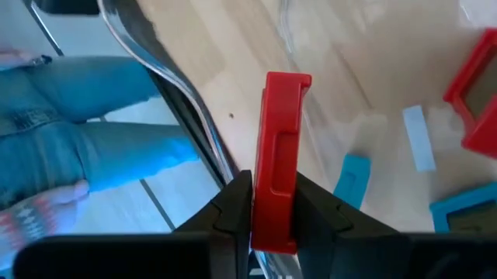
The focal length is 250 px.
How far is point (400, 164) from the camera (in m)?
0.151
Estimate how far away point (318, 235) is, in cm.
7.0
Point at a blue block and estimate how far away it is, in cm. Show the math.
Pixel: (351, 187)
Edges: (340, 176), (366, 185)
Apparent span = √((366 − 340)² + (185 − 176)²) = 28 px
Actual span ≈ 1.6 cm
Depth = focal length × actual span ÷ apparent span = 250 × 1.6 ÷ 28 = 14.3 cm
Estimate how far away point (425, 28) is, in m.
0.123
